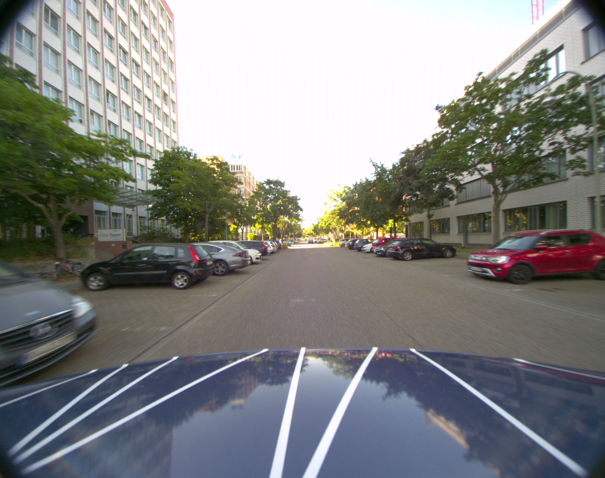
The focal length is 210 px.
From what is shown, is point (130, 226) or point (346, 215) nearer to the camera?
point (130, 226)

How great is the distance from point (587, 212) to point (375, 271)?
15.1 metres

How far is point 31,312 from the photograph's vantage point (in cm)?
256

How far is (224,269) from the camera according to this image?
911 cm

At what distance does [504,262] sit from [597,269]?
2588 millimetres

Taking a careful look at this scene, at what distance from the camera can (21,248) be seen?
10.9 m

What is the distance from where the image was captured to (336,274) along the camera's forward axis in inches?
379

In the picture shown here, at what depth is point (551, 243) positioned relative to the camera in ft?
22.0

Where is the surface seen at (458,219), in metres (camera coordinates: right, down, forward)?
(17.88, -2.52, 24.50)

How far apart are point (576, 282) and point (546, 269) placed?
1.60m

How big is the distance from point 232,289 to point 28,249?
42.4 feet

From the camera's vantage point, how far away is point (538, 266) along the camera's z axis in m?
6.32

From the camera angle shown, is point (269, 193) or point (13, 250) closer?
point (13, 250)

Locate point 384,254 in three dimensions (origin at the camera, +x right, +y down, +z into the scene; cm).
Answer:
(617, 98, 1617)

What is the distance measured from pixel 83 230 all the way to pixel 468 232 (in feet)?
120

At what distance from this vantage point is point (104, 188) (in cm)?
1013

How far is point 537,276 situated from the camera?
6420 mm

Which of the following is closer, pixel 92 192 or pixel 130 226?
pixel 92 192

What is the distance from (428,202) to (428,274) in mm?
19164

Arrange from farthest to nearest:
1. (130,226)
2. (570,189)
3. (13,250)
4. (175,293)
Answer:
1. (130,226)
2. (570,189)
3. (13,250)
4. (175,293)

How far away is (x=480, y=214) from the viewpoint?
21.7 metres

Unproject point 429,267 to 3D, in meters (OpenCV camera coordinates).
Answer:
(6.39, 1.35, 10.84)

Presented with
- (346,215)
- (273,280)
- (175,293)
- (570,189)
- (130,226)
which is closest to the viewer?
(175,293)
